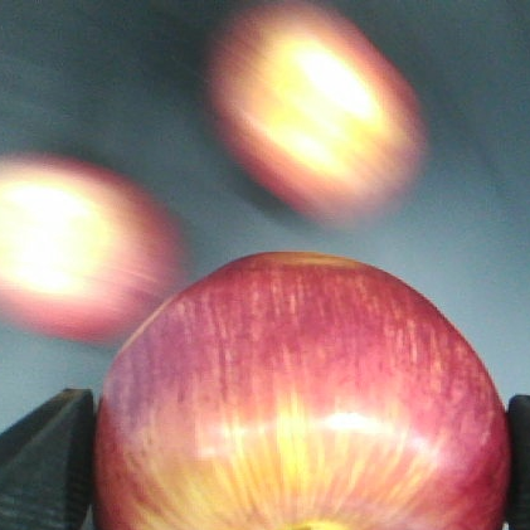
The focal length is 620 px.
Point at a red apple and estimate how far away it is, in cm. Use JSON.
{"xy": [302, 439], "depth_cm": 9.8}
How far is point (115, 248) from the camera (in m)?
0.263
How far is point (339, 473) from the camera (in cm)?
9.9
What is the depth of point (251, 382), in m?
0.099
